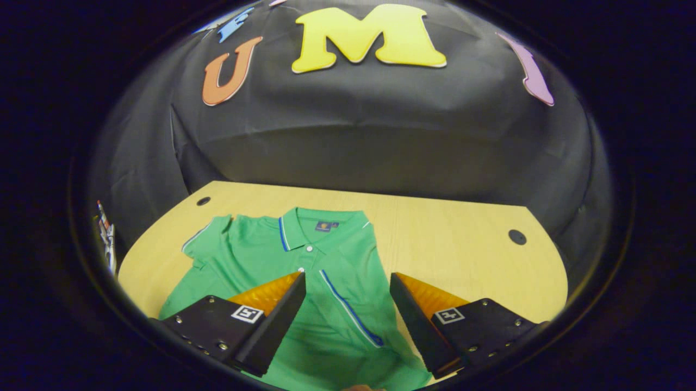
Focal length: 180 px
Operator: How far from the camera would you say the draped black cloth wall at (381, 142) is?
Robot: 35.2 centimetres
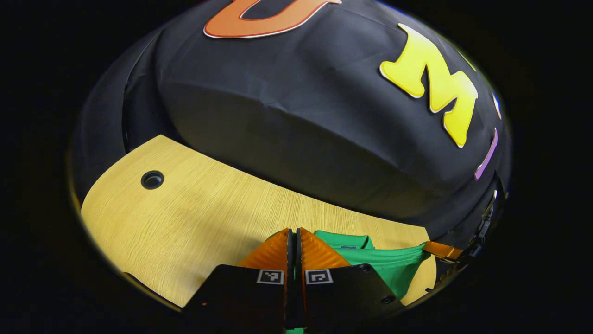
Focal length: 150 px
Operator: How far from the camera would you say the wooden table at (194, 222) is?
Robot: 18.2 centimetres
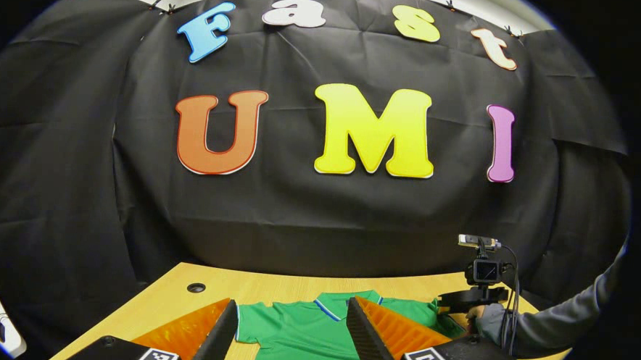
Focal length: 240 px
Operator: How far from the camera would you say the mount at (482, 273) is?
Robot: 31.8 centimetres
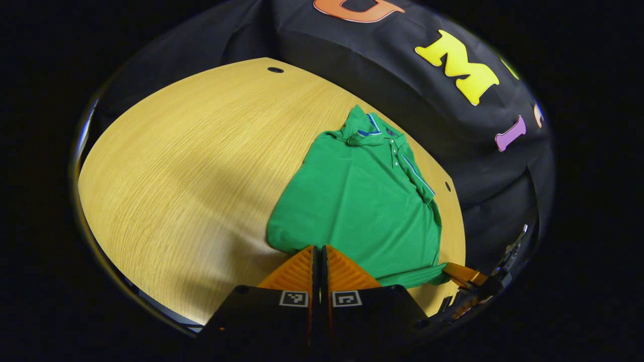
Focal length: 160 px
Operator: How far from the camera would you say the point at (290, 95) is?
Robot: 31.2 centimetres
